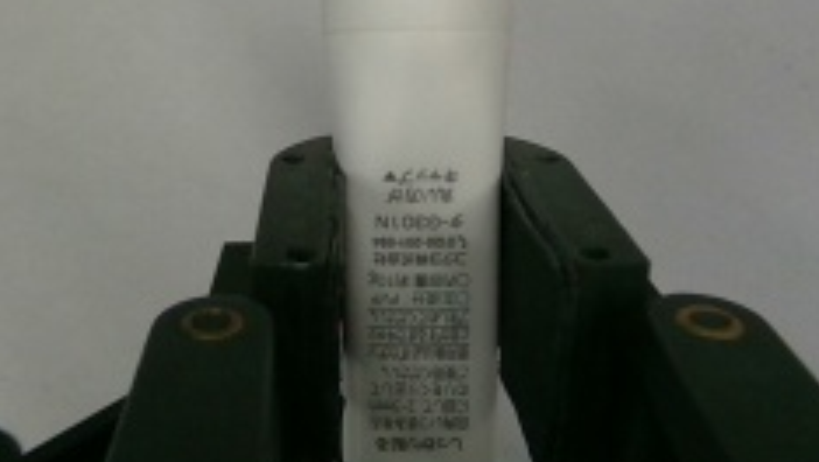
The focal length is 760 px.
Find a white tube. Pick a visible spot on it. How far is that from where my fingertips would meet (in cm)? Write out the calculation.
Where the fingertips would meet: pixel (405, 194), depth ~ 11.2 cm
White tube: pixel (418, 82), depth ~ 8.0 cm
Ahead = object depth - fingertip depth = 8.0 - 11.2 = -3.2 cm
Right of the fingertips ~ -0.1 cm
Down from the fingertips ~ -1.4 cm
Total distance = sqrt(ahead**2 + right**2 + down**2) = sqrt((-3.2)**2 + (-0.1)**2 + (-1.4)**2) = 3.5 cm
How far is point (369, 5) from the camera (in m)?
0.08
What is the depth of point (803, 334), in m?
0.14
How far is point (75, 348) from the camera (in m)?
0.15
